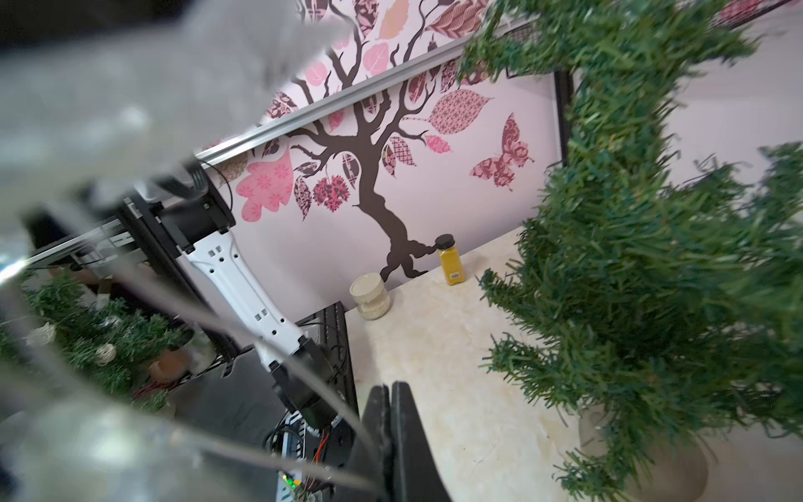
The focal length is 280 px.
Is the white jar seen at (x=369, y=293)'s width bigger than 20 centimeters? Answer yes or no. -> No.
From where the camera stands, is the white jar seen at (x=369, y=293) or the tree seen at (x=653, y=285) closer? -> Should be the tree.
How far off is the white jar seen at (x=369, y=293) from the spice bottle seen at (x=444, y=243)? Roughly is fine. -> approx 20 centimeters
